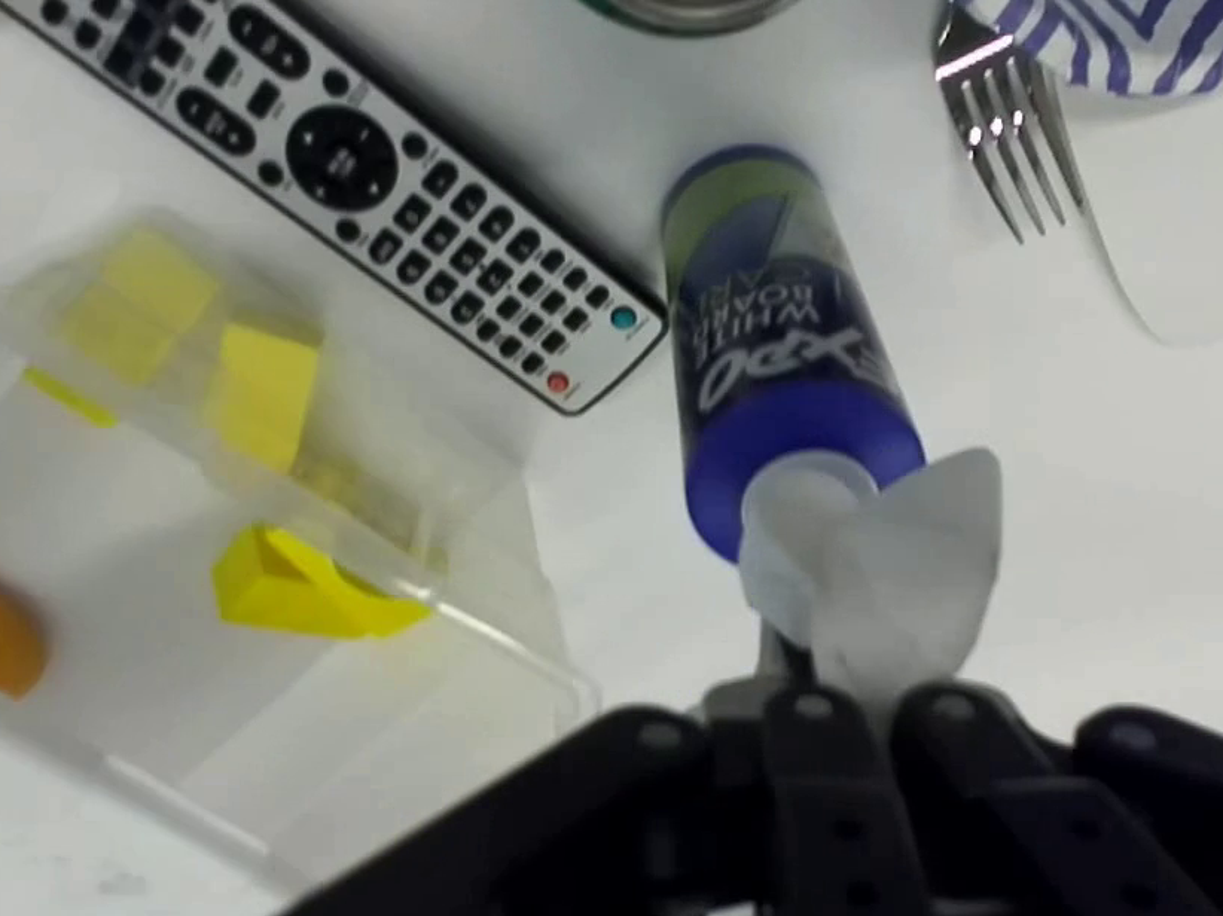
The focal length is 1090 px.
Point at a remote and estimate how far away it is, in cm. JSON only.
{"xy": [234, 69], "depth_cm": 28.1}
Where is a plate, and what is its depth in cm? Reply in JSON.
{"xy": [1127, 46], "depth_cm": 26.3}
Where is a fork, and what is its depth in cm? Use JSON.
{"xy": [996, 86], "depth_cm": 29.7}
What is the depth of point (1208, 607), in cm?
43.5
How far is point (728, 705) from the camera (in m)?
0.147
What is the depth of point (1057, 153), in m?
0.310
